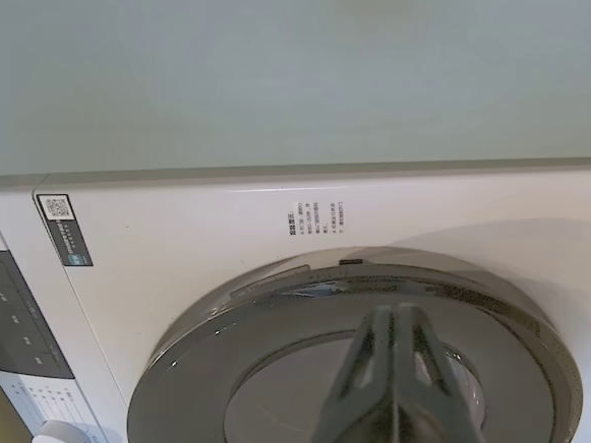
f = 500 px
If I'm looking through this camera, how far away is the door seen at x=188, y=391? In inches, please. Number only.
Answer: 18.7
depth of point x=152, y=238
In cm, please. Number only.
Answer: 41.9
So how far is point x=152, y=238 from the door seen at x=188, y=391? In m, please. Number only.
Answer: 0.154
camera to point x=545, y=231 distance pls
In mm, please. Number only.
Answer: 399
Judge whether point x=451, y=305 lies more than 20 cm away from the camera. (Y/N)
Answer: Y
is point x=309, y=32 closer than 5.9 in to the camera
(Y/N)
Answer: N
